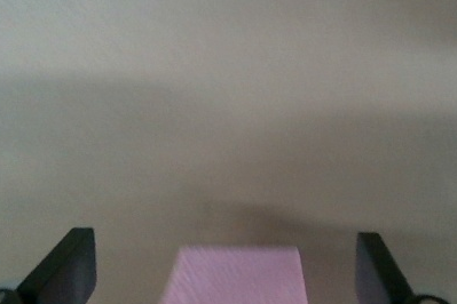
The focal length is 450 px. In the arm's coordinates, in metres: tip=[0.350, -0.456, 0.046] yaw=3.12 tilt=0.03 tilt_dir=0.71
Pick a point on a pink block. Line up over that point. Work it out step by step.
Pink block: pixel (234, 302)
Where the gripper would land: (235, 200)
Gap right in the picture: about 0.002 m
Gap up in the picture: about -0.017 m
Picture right, in the arm's axes = (cos(yaw), sin(yaw)) = (cos(3.12), sin(3.12)) = (-1.000, 0.022)
Picture up, in the arm's axes = (-sin(yaw), cos(yaw)) = (-0.022, -1.000)
Move = gap right * picture right + gap up * picture up = 0.002 * (-1.000, 0.022) + (-0.017) * (-0.022, -1.000) = (-0.002, 0.017) m
Target = tip + move = (0.350, -0.456) + (-0.002, 0.017) = (0.348, -0.439) m
Distance to move = sqrt((-0.002)^2 + 0.017^2) = 0.017 m
Already lined up (within 0.02 m)? 0.017 < 0.02, so yes
